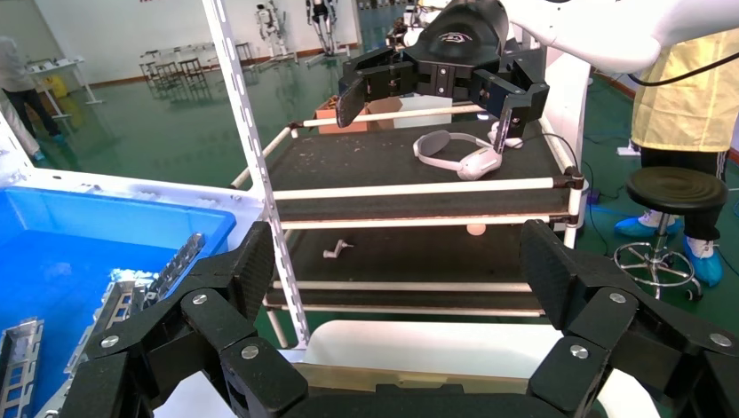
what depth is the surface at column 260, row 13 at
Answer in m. 5.4
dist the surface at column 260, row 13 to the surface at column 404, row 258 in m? 5.2
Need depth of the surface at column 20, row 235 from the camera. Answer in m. 0.6
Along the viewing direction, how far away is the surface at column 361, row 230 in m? 1.7
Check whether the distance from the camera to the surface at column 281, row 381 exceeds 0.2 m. No
